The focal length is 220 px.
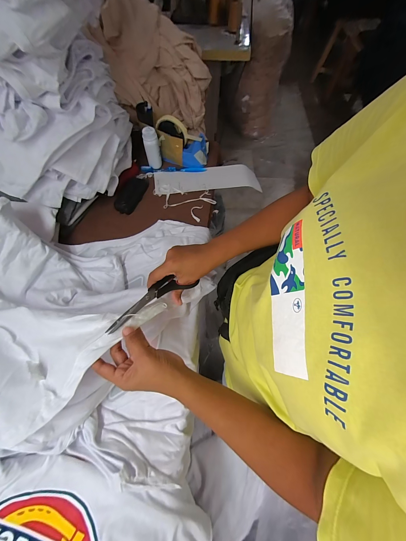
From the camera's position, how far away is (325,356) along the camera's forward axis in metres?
0.17

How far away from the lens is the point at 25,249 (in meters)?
0.42

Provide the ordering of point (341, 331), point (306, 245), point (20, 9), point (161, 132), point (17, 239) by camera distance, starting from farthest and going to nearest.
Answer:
point (161, 132) > point (17, 239) > point (20, 9) > point (306, 245) > point (341, 331)

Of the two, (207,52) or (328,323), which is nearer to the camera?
(328,323)

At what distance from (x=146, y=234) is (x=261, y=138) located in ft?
5.49

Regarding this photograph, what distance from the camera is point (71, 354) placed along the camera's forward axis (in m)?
0.32

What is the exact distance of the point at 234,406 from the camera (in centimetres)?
29.1

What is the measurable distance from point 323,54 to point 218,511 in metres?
2.76

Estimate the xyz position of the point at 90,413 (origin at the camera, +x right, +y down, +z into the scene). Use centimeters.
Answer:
(-18.9, 23.9, 36.9)

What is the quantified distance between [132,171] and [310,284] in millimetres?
558

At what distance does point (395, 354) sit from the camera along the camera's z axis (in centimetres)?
13.6

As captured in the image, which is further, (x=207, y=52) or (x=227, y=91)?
(x=227, y=91)

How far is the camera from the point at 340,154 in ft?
0.89

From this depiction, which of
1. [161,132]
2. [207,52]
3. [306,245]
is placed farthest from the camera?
[207,52]

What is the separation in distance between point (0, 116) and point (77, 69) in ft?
0.55

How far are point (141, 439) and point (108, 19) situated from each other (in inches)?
34.81

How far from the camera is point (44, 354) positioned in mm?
361

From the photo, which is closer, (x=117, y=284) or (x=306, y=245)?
(x=306, y=245)

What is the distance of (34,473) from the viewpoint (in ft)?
1.12

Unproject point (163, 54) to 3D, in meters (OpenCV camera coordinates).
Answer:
(-0.103, -0.570, 0.582)

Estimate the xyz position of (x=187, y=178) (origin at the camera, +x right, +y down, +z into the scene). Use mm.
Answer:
(-44, -258, 619)

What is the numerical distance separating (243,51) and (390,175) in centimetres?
126.0

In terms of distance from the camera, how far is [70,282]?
44.2 cm
